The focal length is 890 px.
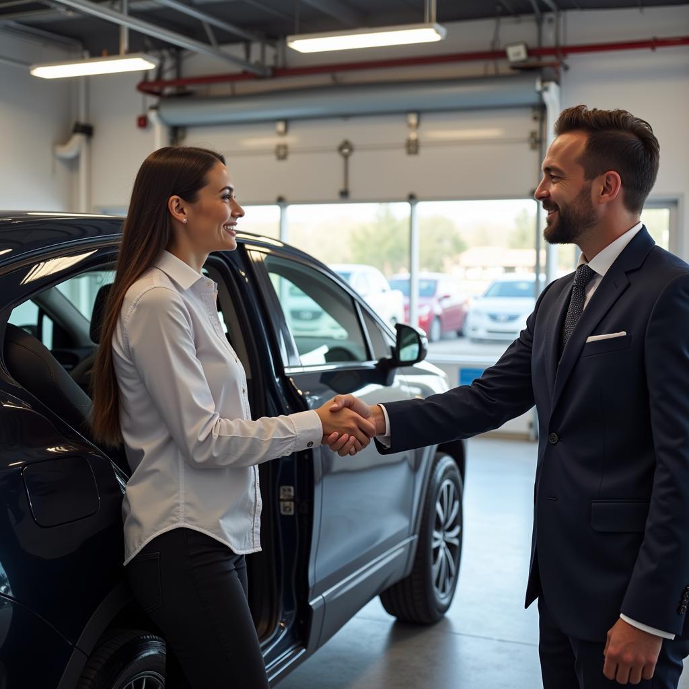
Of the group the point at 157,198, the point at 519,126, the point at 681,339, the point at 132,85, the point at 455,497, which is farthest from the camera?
the point at 132,85

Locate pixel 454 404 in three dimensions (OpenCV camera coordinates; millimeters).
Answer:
(275, 150, 2227)

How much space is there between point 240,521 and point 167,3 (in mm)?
7672

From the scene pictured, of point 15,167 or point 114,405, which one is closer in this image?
point 114,405

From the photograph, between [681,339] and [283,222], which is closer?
[681,339]

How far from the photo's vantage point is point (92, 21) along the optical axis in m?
10.5

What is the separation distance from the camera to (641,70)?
875 centimetres

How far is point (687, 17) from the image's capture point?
336 inches

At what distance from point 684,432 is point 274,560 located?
4.48 feet

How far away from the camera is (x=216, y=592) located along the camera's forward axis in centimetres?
180

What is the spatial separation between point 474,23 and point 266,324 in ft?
25.0

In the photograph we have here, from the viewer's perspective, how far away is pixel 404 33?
7254 mm

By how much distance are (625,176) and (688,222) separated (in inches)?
296

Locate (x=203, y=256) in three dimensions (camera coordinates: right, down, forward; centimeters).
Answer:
(-31, -20, 198)

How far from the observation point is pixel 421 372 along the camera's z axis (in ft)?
12.4

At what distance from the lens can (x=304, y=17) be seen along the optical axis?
9.91 meters

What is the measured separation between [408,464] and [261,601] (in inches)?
39.3

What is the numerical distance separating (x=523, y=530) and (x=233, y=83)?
279 inches

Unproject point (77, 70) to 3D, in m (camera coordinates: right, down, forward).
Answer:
(-2.66, -2.72, 8.87)

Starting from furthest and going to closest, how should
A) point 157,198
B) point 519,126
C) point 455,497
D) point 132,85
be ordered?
1. point 132,85
2. point 519,126
3. point 455,497
4. point 157,198

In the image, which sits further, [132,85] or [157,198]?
[132,85]

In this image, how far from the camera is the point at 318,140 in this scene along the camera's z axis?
10180 mm

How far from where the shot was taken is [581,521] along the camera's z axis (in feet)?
5.66
